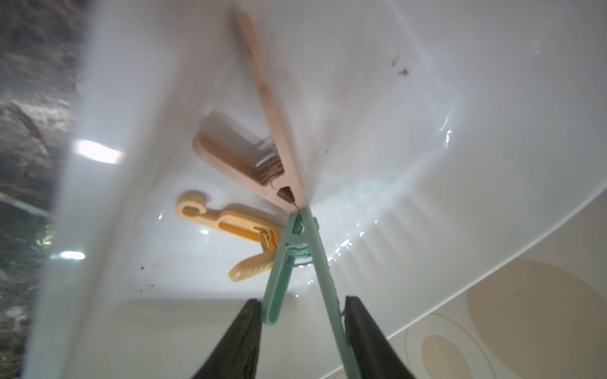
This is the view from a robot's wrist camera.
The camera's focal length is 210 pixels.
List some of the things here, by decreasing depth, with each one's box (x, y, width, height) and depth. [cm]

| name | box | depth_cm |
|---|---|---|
| peach plastic clothespin | [175, 195, 109, 87] | 10.3 |
| peach plastic clothespin | [193, 12, 114, 201] | 9.3 |

